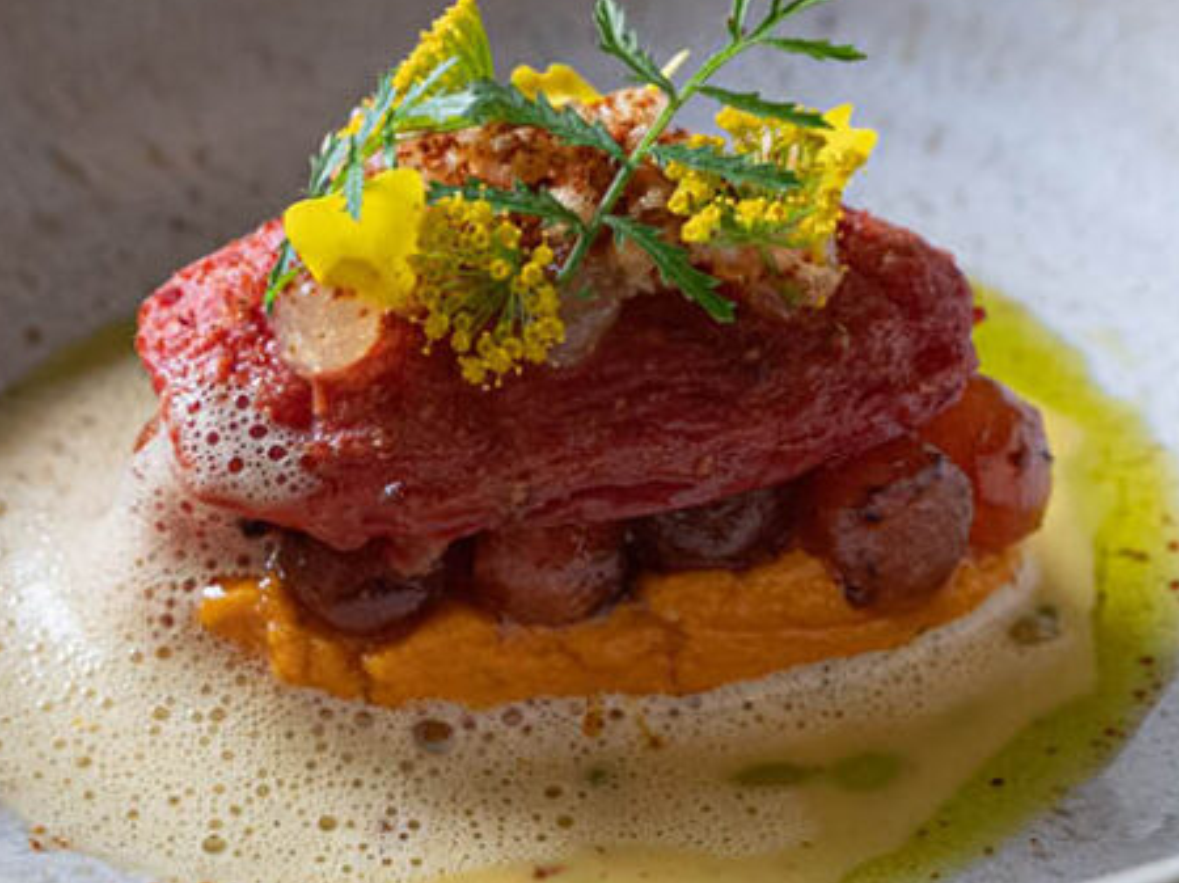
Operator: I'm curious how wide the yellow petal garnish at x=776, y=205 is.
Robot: about 1.9 cm
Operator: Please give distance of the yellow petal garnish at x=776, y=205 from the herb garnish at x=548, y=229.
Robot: about 2.1 cm
